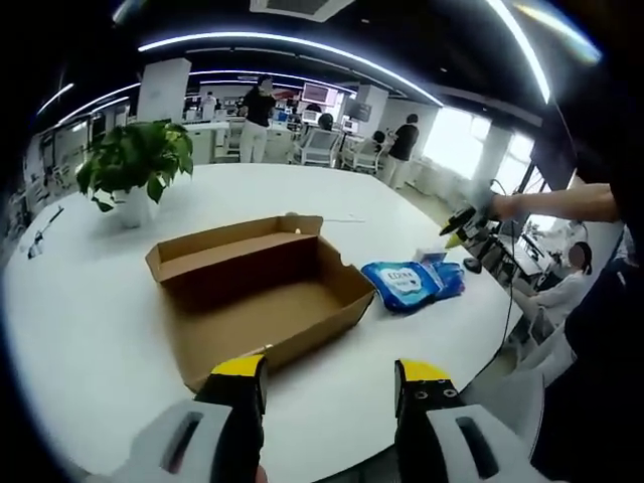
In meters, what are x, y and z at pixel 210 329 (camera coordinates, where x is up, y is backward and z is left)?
(-0.105, -0.280, 0.189)

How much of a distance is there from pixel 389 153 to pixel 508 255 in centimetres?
285.2

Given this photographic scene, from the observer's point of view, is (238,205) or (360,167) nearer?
(238,205)

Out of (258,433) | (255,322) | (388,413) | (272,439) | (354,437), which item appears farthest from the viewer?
(255,322)

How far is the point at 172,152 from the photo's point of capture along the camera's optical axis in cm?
37.9

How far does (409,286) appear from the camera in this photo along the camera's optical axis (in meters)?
0.434

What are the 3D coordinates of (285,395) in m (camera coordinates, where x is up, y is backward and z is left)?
(-0.181, -0.242, 0.063)

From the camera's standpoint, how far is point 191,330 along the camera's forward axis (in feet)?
0.872

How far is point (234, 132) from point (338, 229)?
268.6cm

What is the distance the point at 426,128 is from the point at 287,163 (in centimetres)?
378.8

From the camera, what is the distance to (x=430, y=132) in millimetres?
4089

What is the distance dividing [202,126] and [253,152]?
1.085 meters

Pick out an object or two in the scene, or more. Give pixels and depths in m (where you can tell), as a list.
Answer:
- blue wipes pack [403, 285]: 0.433 m
- potted plant [136, 166]
- shoe box [257, 292]: 0.363 m
- white counter [91, 302]

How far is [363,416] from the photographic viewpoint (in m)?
0.241

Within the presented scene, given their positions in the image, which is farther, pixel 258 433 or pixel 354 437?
pixel 354 437

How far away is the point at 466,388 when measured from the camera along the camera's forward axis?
0.293 m

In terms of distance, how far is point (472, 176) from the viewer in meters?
3.620

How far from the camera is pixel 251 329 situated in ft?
0.997
